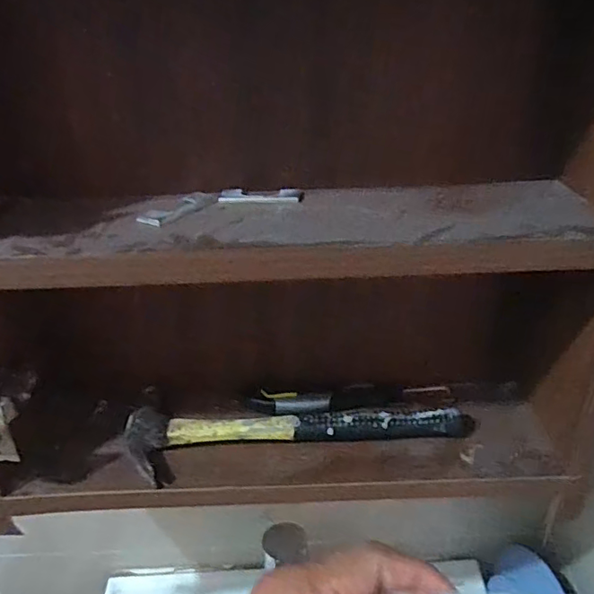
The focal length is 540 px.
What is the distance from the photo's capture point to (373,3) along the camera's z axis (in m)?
0.39

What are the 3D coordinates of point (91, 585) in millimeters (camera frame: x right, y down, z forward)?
(-290, 408, 768)

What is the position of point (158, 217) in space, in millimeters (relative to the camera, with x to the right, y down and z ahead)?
(-100, -57, 391)

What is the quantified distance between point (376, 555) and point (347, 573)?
17mm

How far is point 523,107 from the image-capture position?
0.41 metres

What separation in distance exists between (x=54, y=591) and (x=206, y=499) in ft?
1.55

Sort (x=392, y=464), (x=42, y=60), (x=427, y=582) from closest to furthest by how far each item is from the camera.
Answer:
(x=427, y=582), (x=42, y=60), (x=392, y=464)

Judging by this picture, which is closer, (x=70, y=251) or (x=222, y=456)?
(x=70, y=251)

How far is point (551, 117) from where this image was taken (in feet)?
1.32

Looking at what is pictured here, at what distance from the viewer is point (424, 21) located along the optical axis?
1.291 ft

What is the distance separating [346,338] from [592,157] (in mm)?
262

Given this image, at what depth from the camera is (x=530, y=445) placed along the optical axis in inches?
18.42

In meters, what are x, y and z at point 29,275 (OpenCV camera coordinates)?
(-0.165, -0.014, 0.335)

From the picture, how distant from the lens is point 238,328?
1.754 feet

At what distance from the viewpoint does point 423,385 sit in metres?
0.54

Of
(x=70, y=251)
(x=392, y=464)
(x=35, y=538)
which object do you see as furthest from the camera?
(x=35, y=538)

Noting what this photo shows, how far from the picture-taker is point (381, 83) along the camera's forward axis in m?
0.42

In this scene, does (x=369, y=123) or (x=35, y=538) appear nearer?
(x=369, y=123)

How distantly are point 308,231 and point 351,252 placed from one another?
35mm

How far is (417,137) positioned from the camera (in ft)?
1.41

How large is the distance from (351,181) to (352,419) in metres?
0.20

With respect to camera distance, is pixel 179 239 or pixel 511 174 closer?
pixel 179 239

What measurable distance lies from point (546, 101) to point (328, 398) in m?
0.31
